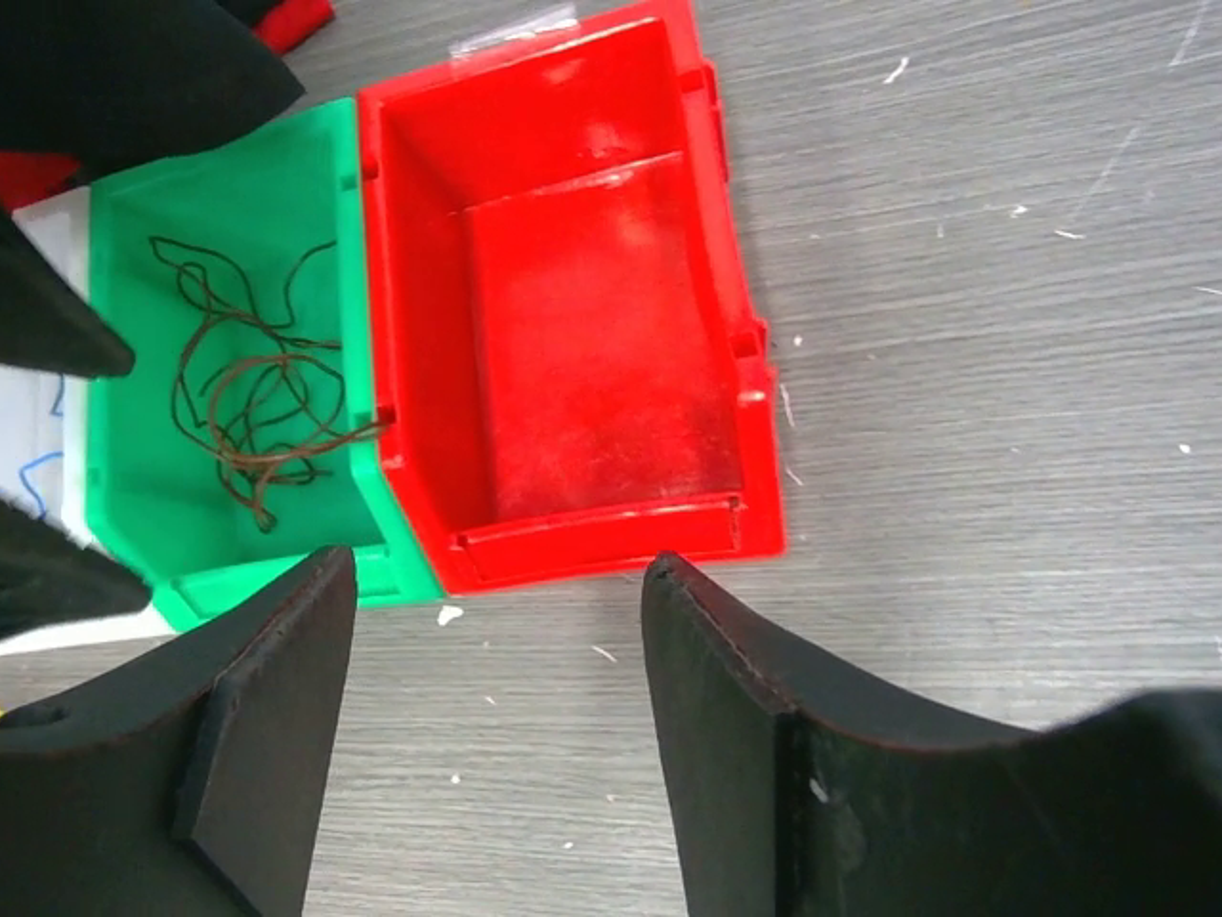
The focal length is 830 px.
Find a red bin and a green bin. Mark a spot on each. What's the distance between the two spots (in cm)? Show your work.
Red bin: pixel (571, 373), depth: about 33.1 cm
Green bin: pixel (258, 199), depth: about 33.9 cm
Difference across the image: about 14.8 cm
Depth difference = 33.9 - 33.1 = 0.8 cm
Distance = sqrt(difference across the image^2 + depth difference^2) = sqrt(14.8^2 + 0.8^2) = 14.8 cm
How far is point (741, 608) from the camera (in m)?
0.11
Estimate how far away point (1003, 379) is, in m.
0.28
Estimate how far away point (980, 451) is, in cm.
28.1
